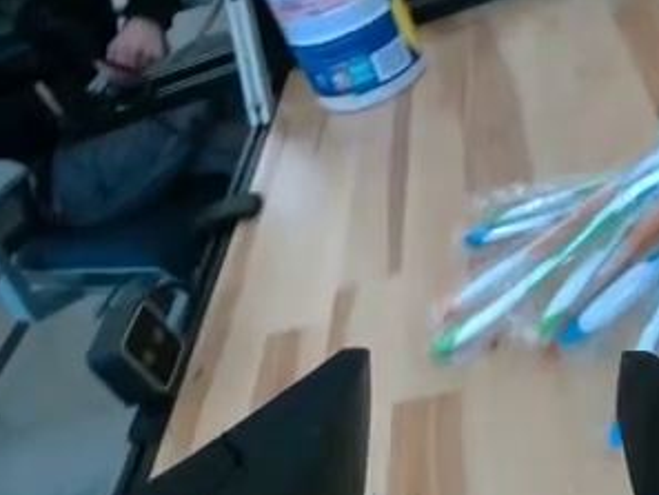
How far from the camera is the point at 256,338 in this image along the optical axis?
461 millimetres

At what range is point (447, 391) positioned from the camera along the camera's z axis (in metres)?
0.360

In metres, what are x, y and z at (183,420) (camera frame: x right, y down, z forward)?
(-0.083, 0.101, 0.432)

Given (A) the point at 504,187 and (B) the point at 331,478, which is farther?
(A) the point at 504,187

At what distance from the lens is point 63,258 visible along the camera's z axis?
4.800 ft

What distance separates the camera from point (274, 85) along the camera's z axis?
0.748m

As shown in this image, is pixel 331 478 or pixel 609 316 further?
pixel 609 316

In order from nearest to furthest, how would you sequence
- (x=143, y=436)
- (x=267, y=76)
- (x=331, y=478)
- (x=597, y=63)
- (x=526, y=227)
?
1. (x=331, y=478)
2. (x=526, y=227)
3. (x=143, y=436)
4. (x=597, y=63)
5. (x=267, y=76)

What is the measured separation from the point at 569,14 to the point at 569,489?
0.468 metres

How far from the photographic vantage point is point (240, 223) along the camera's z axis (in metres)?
0.580

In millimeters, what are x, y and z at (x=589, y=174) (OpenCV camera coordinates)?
(163, -46, 435)

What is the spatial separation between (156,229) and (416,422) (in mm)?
1108

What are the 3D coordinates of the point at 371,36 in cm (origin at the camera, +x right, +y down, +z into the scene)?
(3.7, -17.6, 60.5)

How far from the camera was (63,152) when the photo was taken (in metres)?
1.395

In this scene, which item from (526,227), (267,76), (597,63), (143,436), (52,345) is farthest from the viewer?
(52,345)

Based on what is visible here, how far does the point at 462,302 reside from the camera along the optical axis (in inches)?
15.37

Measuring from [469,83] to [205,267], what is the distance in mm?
264

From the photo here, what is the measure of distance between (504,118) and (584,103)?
0.198ft

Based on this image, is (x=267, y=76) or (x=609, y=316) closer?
(x=609, y=316)

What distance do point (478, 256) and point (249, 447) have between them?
366 mm

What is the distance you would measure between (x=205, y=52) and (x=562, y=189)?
0.578m

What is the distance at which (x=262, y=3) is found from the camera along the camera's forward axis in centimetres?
73.7

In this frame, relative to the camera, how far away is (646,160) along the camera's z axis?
356 mm
